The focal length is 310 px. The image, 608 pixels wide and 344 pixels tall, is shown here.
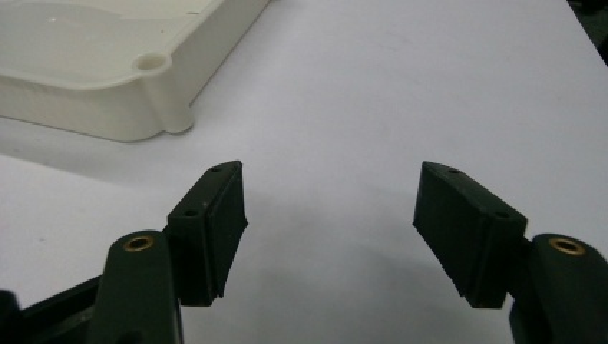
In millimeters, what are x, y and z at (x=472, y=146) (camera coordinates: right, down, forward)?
(83, -12, 152)

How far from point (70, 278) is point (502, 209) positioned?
144 millimetres

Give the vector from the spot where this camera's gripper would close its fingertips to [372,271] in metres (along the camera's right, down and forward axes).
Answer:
(0.017, 0.031, 0.004)

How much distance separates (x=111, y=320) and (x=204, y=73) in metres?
0.153

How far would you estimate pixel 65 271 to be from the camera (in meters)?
0.118

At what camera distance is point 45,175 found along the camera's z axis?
0.146m

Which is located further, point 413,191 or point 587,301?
point 413,191

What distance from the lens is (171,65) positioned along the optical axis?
135 mm

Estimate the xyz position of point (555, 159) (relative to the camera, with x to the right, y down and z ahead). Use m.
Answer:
(0.120, -0.006, 0.147)

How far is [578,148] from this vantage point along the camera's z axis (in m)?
0.150

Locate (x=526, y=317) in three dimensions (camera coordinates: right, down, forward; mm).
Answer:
(44, 29, 61)

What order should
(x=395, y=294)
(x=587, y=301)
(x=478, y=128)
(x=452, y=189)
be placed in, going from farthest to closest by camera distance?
(x=478, y=128) > (x=395, y=294) > (x=452, y=189) > (x=587, y=301)

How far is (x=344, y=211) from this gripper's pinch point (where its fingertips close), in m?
0.023

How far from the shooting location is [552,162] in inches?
5.73

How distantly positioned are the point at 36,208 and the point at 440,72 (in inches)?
8.71

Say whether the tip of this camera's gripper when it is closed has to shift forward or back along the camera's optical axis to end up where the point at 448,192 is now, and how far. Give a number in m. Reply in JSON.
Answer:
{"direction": "back", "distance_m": 0.031}

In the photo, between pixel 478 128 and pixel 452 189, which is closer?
pixel 452 189

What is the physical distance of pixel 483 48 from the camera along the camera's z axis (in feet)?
0.671

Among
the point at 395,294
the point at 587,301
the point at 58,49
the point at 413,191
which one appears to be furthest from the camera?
the point at 58,49

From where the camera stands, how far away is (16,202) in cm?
13.7

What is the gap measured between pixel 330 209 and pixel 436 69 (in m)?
0.121

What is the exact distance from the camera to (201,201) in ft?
0.237

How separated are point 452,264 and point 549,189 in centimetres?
9.2

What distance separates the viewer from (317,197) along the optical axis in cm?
13.6

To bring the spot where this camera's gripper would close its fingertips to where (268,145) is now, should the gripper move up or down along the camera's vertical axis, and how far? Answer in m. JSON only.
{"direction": "up", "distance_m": 0.020}

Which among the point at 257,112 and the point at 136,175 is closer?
the point at 136,175
